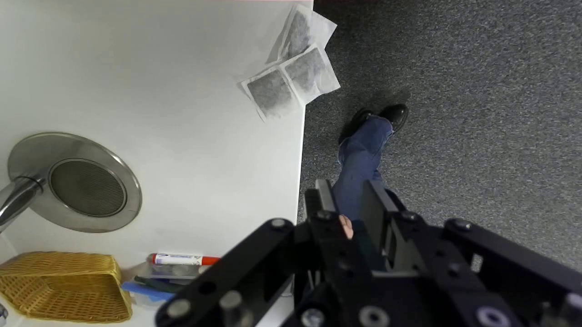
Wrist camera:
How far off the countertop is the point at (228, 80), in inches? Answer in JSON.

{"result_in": 0.0}

